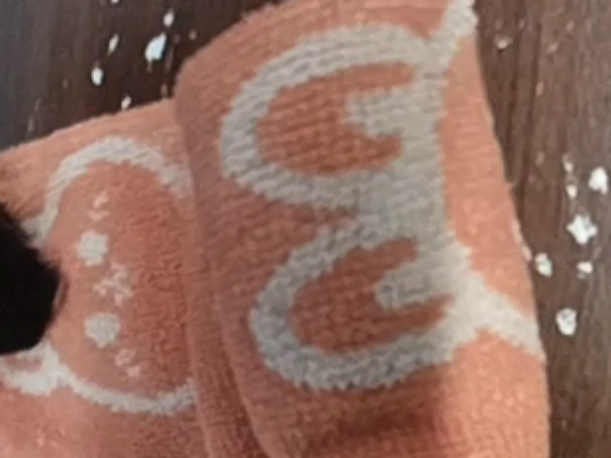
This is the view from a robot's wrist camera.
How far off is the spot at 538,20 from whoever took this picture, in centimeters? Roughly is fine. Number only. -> 10
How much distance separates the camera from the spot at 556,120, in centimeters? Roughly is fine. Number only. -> 10
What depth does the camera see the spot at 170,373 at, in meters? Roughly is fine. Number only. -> 0.11
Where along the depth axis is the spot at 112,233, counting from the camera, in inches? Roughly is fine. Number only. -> 5
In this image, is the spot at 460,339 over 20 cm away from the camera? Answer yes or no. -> No.
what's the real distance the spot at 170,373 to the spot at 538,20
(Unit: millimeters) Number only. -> 85
